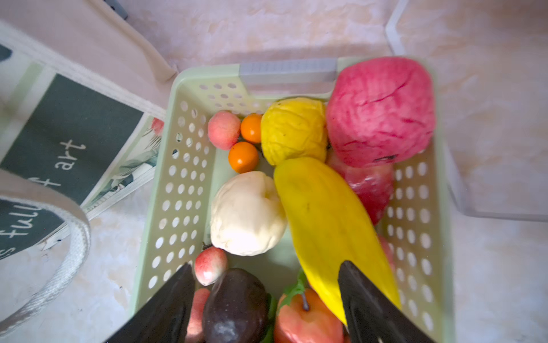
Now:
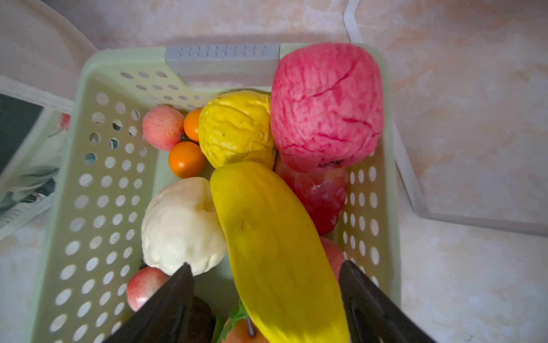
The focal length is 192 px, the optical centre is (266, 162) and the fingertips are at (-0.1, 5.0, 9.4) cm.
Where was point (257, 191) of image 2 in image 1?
[318, 180]
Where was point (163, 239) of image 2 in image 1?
[236, 220]
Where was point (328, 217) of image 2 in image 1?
[374, 210]
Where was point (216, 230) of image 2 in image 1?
[276, 215]
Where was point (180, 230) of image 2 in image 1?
[249, 212]
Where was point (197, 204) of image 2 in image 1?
[261, 192]
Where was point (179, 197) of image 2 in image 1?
[247, 186]
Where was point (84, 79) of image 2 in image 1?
[174, 91]
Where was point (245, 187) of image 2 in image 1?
[308, 177]
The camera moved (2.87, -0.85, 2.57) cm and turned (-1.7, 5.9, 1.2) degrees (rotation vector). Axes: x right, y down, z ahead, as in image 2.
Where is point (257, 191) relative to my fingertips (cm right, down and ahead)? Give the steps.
In image 1: (318, 180)
Lens distortion: small
Corrected for the turn = (318, 180) rotated by (1.7, -5.9, -1.2) degrees = (297, 173)
Disparity in x = 297 - 257 = 40 px
Pixels from centre = 297 - 266 = 31 px
Depth = (focal length * move right - pixels from centre * move ahead) / disparity = (192 * 2.87 - 31 * 2.57) / 40 = (551.04 - 79.67) / 40 = 471.37 / 40 = 11.8 cm
Right of the camera ~ -0.6 cm
Down from the camera ~ 1.6 cm
From the fingertips = (right, down, depth) - fingertips = (-0.6, 1.6, 11.8) - (-0.1, 5.0, 9.4) = (-0.5, -3.4, 2.4) cm
Between the fingers? no
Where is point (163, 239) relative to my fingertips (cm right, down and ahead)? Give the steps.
In image 1: (236, 220)
Lens distortion: small
Corrected for the turn = (236, 220) rotated by (1.7, -5.9, -1.2) degrees = (217, 216)
Disparity in x = 217 - 163 = 54 px
Pixels from centre = 217 - 266 = -49 px
Depth = (focal length * move right - pixels from centre * move ahead) / disparity = (192 * 2.87 - (-49) * 2.57) / 54 = (551.04 - (-125.93)) / 54 = 676.97 / 54 = 12.5 cm
Right of the camera ~ -6.7 cm
Down from the camera ~ 4.7 cm
From the fingertips = (right, down, depth) - fingertips = (-6.7, 4.7, 12.5) - (-0.1, 5.0, 9.4) = (-6.6, -0.3, 3.1) cm
Between the fingers? no
